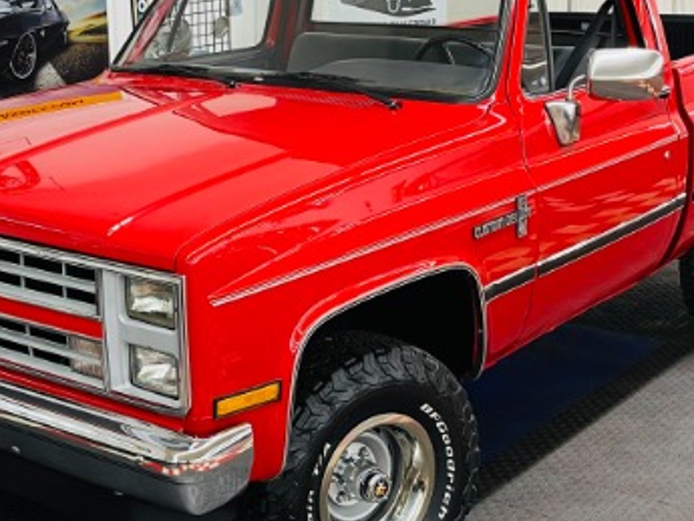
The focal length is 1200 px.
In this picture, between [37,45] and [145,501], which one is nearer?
[145,501]

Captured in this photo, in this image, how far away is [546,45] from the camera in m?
3.85

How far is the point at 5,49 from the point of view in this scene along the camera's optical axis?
6.28 m

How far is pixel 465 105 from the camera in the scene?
346 cm

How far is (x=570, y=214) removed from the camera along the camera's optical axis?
372 cm

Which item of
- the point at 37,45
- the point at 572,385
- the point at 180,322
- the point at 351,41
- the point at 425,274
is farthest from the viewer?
the point at 37,45

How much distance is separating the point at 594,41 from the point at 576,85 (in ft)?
1.66

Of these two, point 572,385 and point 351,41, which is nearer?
point 351,41

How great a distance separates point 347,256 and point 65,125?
104cm

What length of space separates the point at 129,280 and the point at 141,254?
0.09 meters

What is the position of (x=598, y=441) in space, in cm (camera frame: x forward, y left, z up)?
(431, -86, -62)

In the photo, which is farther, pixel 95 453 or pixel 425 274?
pixel 425 274

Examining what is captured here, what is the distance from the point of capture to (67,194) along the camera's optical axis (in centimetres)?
280

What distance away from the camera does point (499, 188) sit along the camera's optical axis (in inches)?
134

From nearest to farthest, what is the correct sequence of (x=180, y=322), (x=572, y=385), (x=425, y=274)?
(x=180, y=322) < (x=425, y=274) < (x=572, y=385)

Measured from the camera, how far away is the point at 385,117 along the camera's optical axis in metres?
3.36

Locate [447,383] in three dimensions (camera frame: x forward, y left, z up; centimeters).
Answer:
(326, -26, -32)

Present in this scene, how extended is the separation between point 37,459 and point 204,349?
52 cm

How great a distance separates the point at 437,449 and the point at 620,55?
4.20 feet

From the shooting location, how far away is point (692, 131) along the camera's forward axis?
4414mm

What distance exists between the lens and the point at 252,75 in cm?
380

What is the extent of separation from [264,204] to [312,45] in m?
1.40

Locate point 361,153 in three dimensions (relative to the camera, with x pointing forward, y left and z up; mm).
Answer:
(3058, -34, 273)
